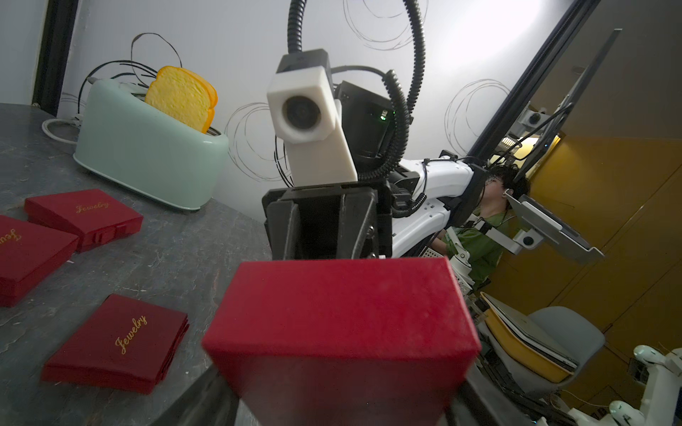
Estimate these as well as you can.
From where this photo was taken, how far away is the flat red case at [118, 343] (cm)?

Around 24.2 centimetres

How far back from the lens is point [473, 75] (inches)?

Around 24.1 inches

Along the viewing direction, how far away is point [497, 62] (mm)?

Around 605 millimetres

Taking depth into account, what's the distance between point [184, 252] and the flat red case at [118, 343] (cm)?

Around 19.2 centimetres

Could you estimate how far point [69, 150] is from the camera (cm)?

Around 47.6 centimetres

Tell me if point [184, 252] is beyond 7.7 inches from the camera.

Yes

